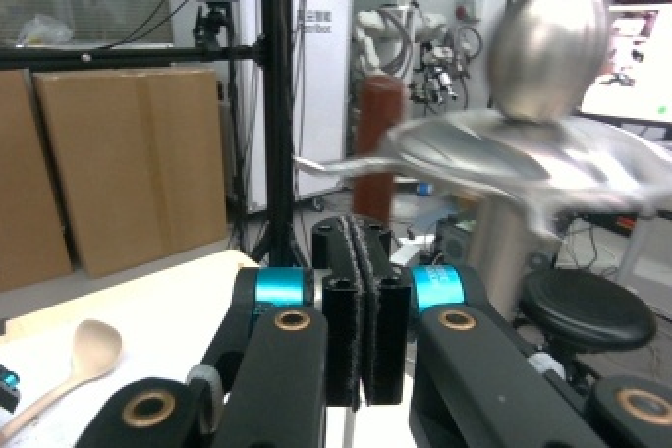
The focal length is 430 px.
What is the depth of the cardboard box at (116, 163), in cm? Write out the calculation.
Actual size ≈ 74.7 cm
Opposite edges: (60, 177), (218, 139)
Size in the image = √((218 − 60)² + (177 − 139)²) = 163 px
Depth = focal length × actual size / size in the image = 430 × 74.7 / 163 = 197.1 cm
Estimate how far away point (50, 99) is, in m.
1.66
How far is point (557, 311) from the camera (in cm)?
105.8
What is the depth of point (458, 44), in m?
3.21
